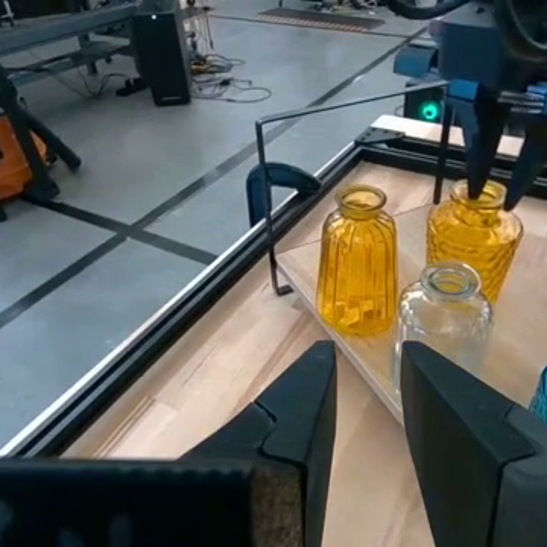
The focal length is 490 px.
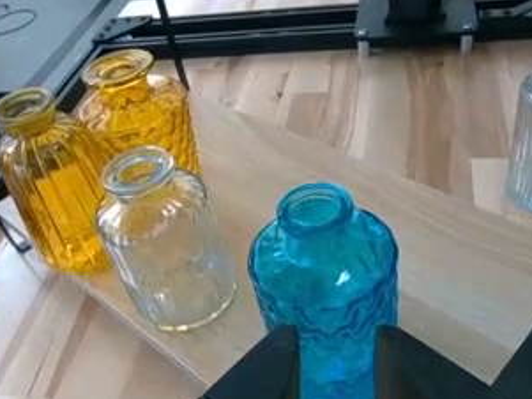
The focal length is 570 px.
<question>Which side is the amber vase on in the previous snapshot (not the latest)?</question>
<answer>Right.</answer>
